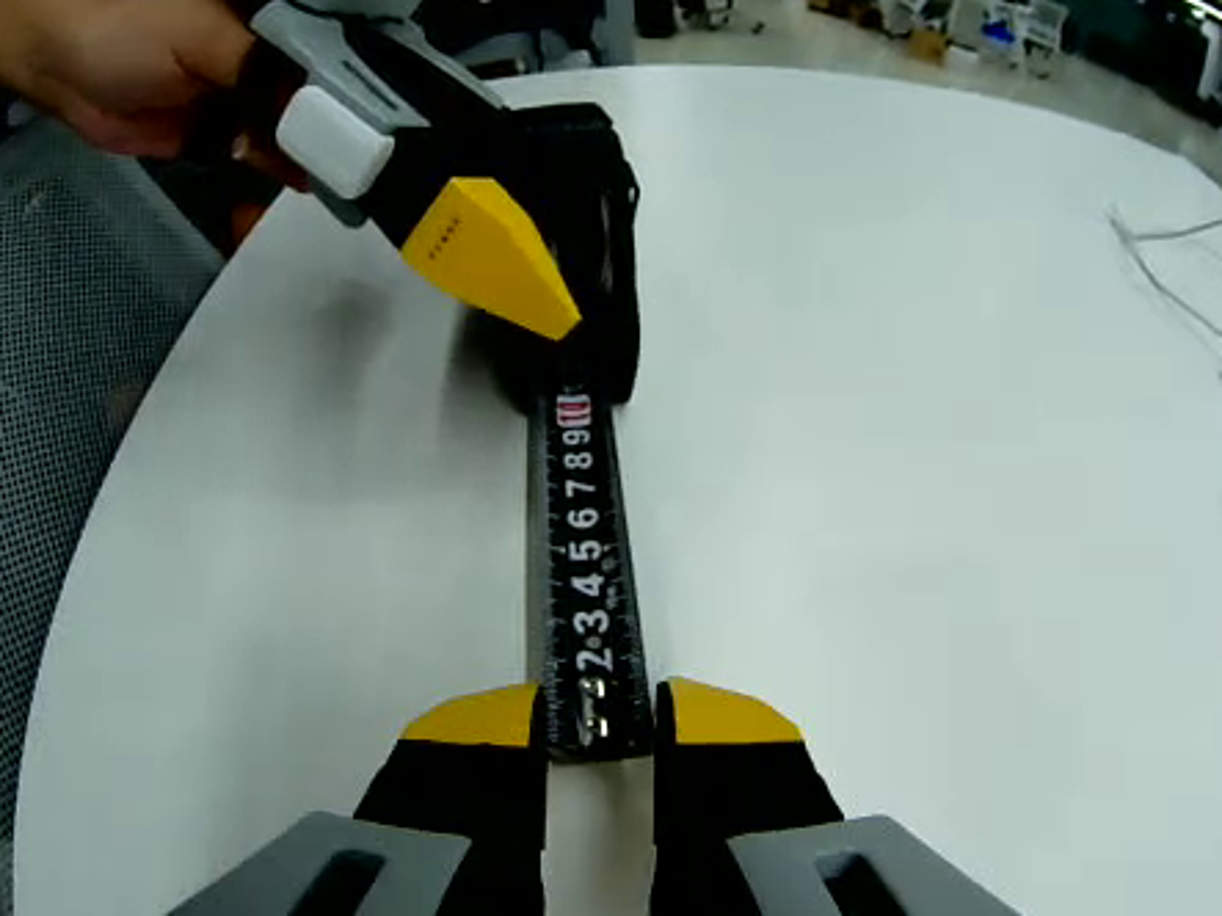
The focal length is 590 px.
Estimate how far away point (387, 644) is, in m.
0.14
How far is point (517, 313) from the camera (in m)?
0.16
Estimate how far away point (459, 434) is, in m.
0.19
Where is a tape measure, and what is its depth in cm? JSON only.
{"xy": [586, 630], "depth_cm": 11.9}
